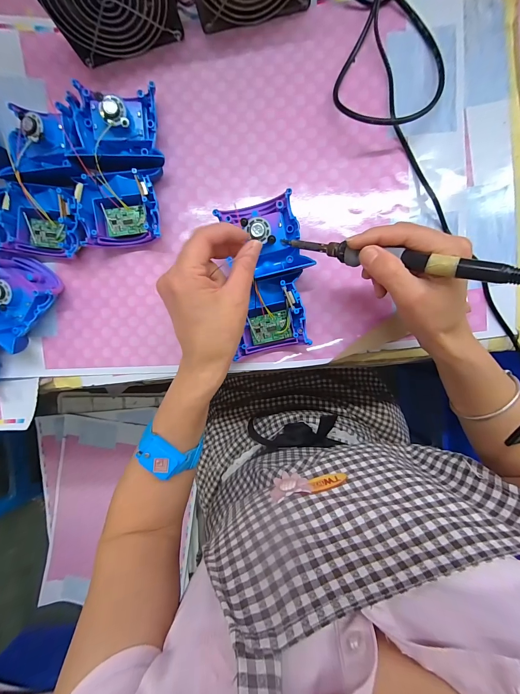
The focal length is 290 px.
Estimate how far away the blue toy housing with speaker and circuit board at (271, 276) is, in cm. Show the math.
Endpoints: (285, 190), (308, 345)
Real span ≈ 16.5 cm
Apparent span = √((308 - 285)² + (345 - 190)²) = 157 px
Depth = focal length · real span / apparent span = 290 · 16.5 / 157 = 30.5 cm
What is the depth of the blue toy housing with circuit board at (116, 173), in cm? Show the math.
Endpoints: (76, 81), (98, 245)
Real span ≈ 18.0 cm
Apparent span = √((98 - 76)² + (245 - 81)²) = 165 px
Depth = focal length · real span / apparent span = 290 · 18.0 / 165 = 31.6 cm
